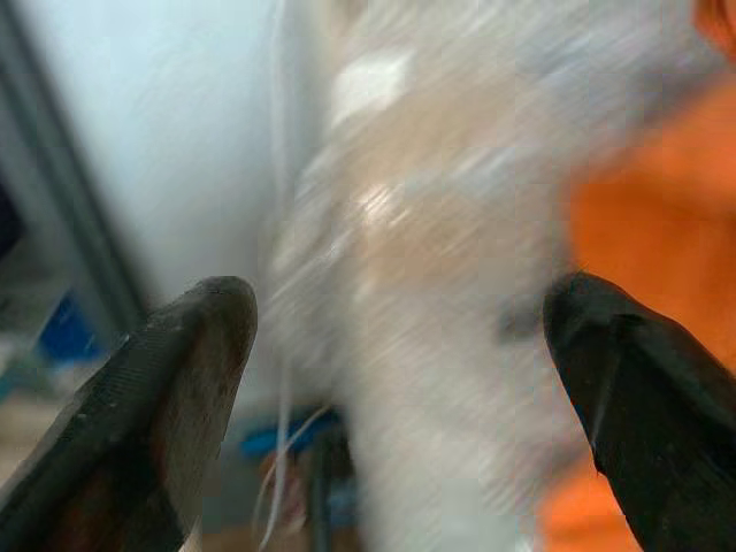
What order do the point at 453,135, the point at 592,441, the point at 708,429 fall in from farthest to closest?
1. the point at 453,135
2. the point at 592,441
3. the point at 708,429

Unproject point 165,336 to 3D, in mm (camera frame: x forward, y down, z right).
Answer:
(71, 9, -31)

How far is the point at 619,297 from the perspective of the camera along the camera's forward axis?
0.085 m

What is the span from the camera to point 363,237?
18.9 cm

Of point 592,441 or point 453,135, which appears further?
point 453,135

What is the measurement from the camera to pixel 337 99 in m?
0.211

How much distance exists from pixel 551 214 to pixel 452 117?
0.181 ft

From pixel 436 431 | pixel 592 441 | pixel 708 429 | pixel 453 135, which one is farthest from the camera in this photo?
pixel 436 431

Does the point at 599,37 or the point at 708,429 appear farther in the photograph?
the point at 599,37

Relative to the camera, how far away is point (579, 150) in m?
0.182

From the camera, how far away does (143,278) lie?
0.806 metres

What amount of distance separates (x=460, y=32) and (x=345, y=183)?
0.085 metres

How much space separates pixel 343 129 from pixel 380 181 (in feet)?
0.112

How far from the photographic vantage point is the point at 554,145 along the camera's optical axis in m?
0.182

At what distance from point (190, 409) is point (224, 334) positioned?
0.019 meters

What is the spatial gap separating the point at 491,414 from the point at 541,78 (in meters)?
0.151

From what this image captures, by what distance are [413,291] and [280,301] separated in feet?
0.210

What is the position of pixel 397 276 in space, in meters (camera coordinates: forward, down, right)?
(0.192, 0.001, 0.011)

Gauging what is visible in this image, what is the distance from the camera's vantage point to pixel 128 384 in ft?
0.201

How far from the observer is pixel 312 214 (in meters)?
0.200

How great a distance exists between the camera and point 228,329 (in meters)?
0.088

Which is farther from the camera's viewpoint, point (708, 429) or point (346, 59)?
point (346, 59)

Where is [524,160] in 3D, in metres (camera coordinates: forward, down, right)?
(0.183, -0.045, 0.060)
